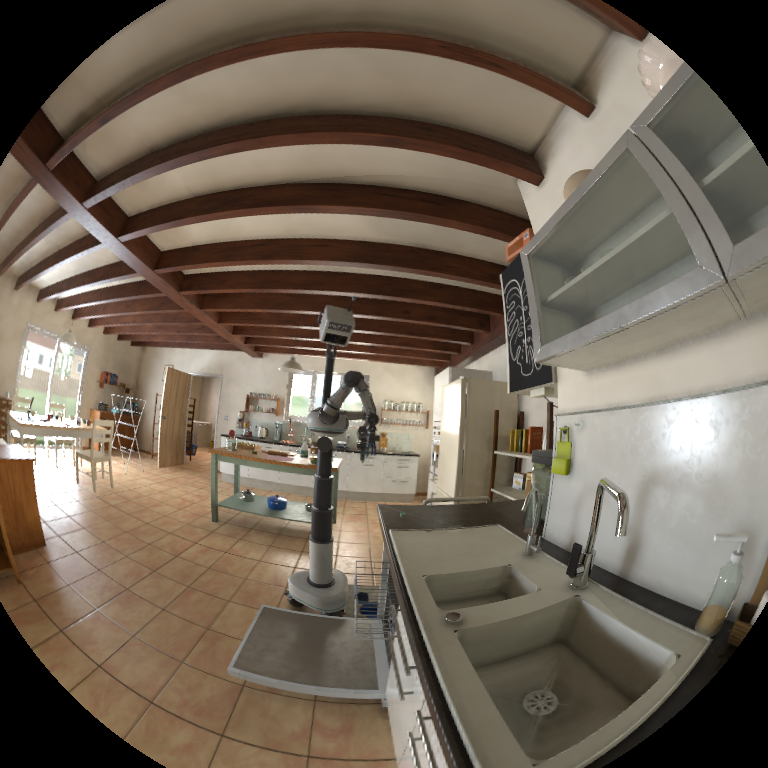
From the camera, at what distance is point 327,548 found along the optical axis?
1.368m

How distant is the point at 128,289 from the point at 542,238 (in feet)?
13.396

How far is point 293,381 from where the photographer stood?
16.943 ft

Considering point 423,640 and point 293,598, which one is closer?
point 423,640

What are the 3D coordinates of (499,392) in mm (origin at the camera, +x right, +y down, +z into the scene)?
(1148, 85, 2475)

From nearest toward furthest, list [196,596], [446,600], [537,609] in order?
[537,609] < [446,600] < [196,596]

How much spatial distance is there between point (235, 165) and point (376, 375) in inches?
174.03

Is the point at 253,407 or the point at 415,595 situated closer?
the point at 415,595

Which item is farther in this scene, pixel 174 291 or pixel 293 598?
pixel 174 291

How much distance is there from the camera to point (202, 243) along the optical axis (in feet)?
5.744

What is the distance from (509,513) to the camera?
1179 millimetres

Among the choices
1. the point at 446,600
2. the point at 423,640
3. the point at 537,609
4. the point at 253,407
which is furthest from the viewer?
the point at 253,407

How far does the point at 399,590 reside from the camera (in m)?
0.542

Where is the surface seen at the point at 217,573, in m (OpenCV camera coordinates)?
(-1.314, 1.495, 1.428)

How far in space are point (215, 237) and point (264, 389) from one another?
12.070 feet

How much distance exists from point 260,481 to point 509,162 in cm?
518.6

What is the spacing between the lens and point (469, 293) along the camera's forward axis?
2.440 meters

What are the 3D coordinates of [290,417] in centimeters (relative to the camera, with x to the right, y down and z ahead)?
(-184.9, 66.2, 501.3)

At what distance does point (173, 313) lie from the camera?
121.73 inches

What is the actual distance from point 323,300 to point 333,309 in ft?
4.544

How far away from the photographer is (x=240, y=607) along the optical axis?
1127 mm

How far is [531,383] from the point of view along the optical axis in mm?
1065

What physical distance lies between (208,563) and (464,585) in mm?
2131
